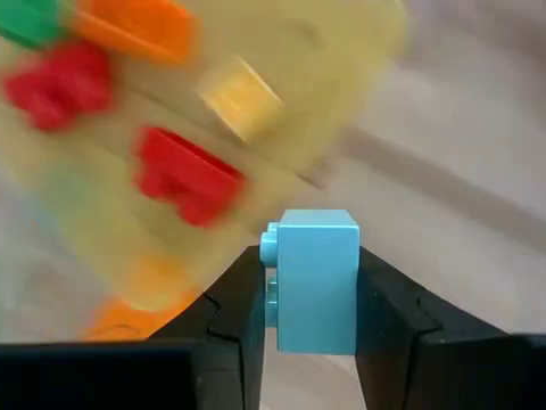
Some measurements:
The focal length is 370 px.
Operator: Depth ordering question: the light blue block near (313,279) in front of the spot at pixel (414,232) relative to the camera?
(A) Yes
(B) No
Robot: A
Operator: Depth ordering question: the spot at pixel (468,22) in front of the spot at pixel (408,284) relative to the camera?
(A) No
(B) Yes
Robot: A
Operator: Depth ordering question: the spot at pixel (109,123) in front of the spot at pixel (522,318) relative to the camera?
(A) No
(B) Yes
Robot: A
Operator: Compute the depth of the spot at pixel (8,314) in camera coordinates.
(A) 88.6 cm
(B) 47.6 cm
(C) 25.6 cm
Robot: C
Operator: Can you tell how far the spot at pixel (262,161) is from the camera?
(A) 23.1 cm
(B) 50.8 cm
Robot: A
